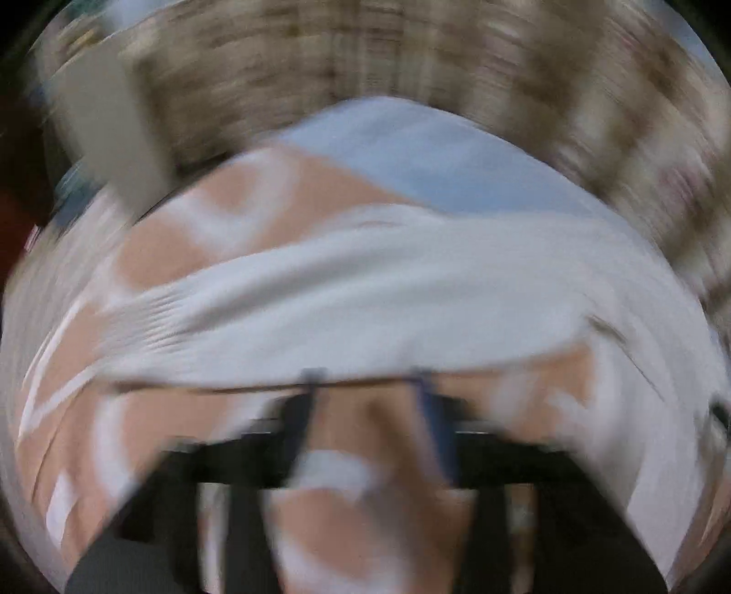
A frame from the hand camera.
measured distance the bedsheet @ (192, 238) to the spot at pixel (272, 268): 0.084 m
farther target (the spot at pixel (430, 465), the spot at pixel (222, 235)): The spot at pixel (222, 235)
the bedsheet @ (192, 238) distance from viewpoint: 0.188 m
